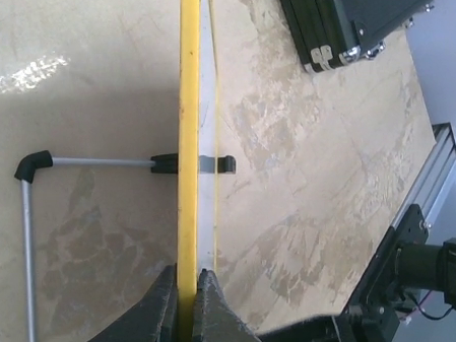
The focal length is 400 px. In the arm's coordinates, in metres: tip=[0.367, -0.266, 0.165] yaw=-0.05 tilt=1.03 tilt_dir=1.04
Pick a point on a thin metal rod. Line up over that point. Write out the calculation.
Thin metal rod: pixel (27, 228)
Going straight down, the gripper lands at: (59, 251)
Gap right in the picture ≈ -0.021 m
Gap up in the picture ≈ 0.015 m
Picture right, in the arm's axes = (cos(yaw), sin(yaw)) = (cos(-0.05), sin(-0.05)) = (0.999, -0.050)
Picture up, in the arm's axes = (-sin(yaw), cos(yaw)) = (0.050, 0.999)
Move = gap right × picture right + gap up × picture up = -0.021 × (0.999, -0.050) + 0.015 × (0.050, 0.999) = (-0.020, 0.016) m
Goal = tip + move = (0.367, -0.266) + (-0.020, 0.016) = (0.347, -0.250) m
Distance to move = √((-0.020)² + 0.016²) = 0.026 m
Lined up before moving (within 0.02 m)? 0.026 ≥ 0.02, so no
